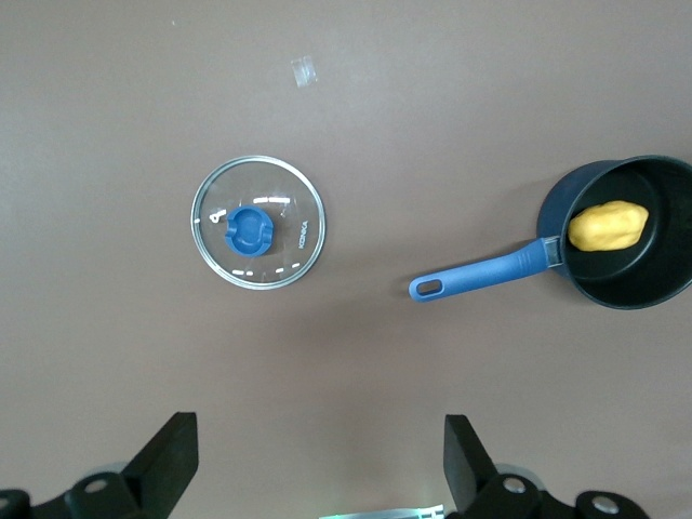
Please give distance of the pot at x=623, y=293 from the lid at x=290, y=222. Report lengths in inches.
Somewhere around 16.6 inches.
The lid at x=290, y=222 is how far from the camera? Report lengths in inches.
I'd say 21.2 inches.
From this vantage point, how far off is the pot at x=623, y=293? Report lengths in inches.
That's 20.0 inches.
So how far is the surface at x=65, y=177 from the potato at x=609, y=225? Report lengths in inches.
It's about 26.7 inches.
